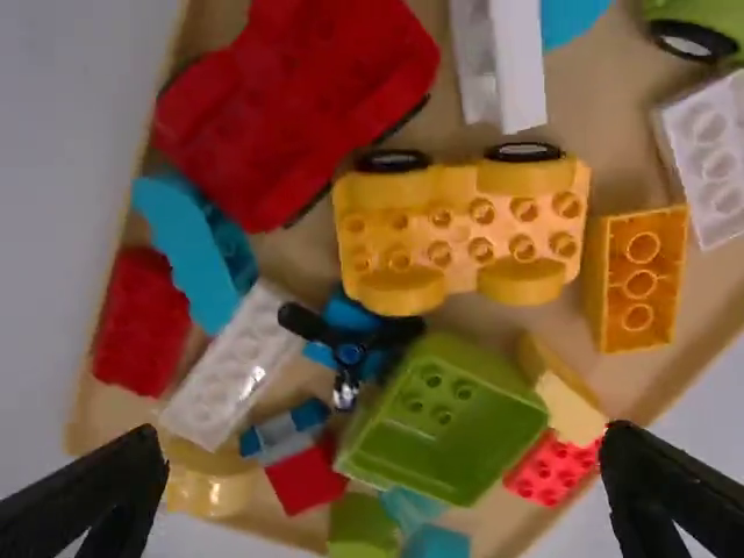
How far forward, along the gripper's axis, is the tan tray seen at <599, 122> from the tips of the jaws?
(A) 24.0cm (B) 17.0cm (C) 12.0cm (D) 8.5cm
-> C
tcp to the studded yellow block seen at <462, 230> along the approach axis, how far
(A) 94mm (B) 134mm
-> A
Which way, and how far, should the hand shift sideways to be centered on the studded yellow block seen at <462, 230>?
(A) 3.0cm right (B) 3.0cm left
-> A
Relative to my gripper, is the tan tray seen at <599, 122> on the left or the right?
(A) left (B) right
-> B
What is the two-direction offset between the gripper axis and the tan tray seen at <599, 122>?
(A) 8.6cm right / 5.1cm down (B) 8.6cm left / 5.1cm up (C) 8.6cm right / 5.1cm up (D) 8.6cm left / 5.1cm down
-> C
